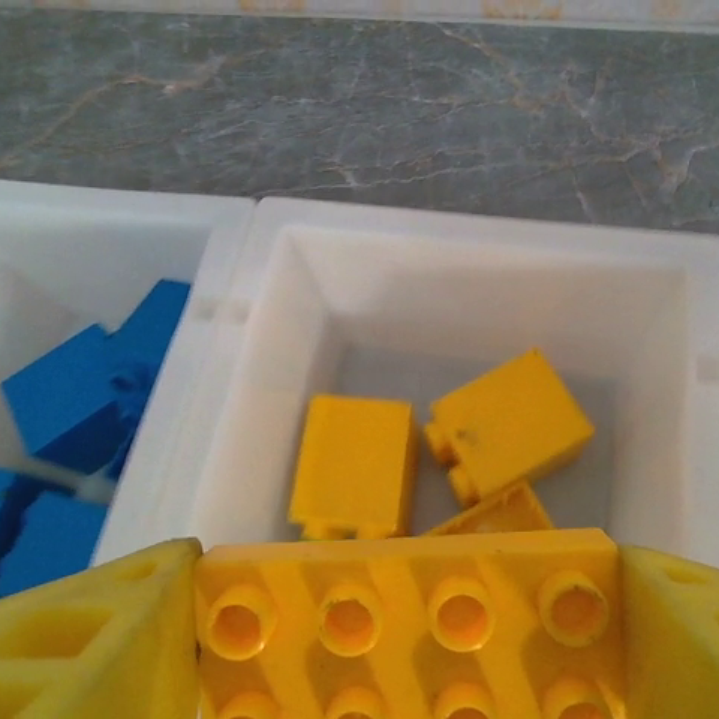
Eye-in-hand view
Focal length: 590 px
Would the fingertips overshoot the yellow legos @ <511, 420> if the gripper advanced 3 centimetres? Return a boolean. false
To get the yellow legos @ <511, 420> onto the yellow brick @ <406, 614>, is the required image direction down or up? down
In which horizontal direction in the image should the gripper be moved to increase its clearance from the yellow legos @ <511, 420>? left
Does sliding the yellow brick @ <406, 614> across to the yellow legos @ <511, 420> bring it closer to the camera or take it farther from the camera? farther
